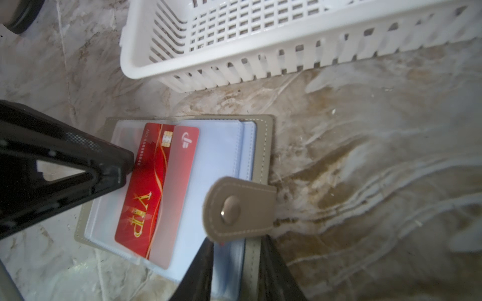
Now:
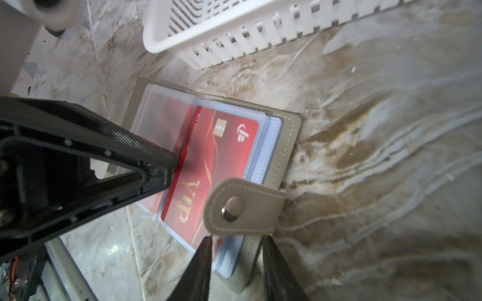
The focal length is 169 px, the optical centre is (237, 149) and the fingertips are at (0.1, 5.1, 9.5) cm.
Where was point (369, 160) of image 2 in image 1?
[348, 201]
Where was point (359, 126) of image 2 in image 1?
[339, 168]
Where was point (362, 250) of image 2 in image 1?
[343, 293]
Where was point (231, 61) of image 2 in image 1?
[215, 88]
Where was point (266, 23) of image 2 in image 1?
[252, 59]
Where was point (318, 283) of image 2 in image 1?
out of view
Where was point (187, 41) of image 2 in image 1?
[169, 72]
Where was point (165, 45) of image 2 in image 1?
[144, 73]
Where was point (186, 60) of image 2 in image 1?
[168, 84]
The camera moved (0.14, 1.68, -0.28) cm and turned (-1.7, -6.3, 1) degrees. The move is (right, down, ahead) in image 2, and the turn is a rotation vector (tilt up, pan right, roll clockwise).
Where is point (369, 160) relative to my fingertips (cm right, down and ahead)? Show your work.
Match in image 1: (348, 201)
Lens distortion: small, but non-square pixels can throw off triangulation
Depth by eye ~ 8.4 cm
Right of the camera = (x - centre x) * depth / focal length = (369 - 237) * 8.4 / 169 = 6.6 cm
Down from the camera = (y - centre y) * depth / focal length = (160 - 149) * 8.4 / 169 = 0.5 cm
Offset = (right, down, depth) - fingertips = (6.6, 0.5, 8.4) - (0.1, 5.1, 9.5) = (6.5, -4.6, -1.1) cm
If I closed now, would that point be between the fingertips? no
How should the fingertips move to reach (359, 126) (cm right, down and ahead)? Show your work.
Match in image 1: (339, 168)
Lens distortion: small, but non-square pixels can throw off triangulation
Depth by eye ~ 8.8 cm
Right of the camera = (x - centre x) * depth / focal length = (359 - 237) * 8.8 / 169 = 6.4 cm
Down from the camera = (y - centre y) * depth / focal length = (126 - 149) * 8.8 / 169 = -1.2 cm
Offset = (right, down, depth) - fingertips = (6.4, -1.2, 8.8) - (0.1, 5.1, 9.5) = (6.3, -6.3, -0.7) cm
If I closed now, would that point be between the fingertips? no
